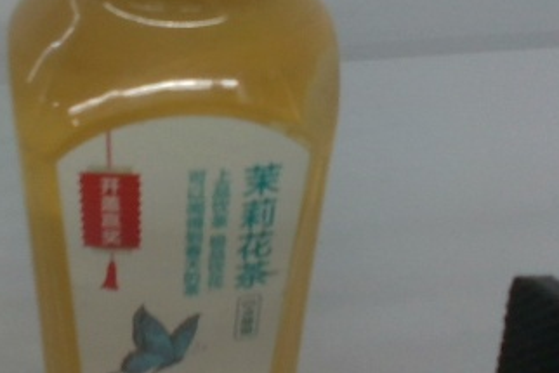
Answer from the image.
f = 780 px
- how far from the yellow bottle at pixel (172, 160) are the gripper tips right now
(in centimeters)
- From the end effector fingertips to the yellow bottle at pixel (172, 160) it is 3.1 centimetres.
